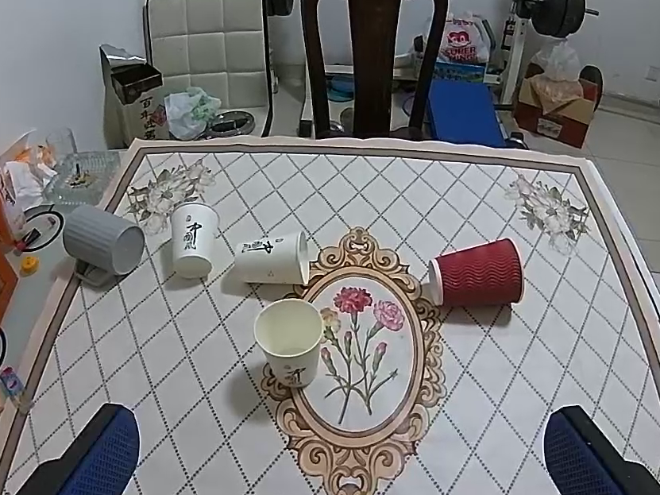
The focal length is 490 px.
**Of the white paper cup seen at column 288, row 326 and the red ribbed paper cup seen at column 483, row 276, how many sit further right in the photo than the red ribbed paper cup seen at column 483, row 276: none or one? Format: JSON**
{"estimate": "none"}

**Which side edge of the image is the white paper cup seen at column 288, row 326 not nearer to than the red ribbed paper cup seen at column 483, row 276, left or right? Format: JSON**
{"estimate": "right"}

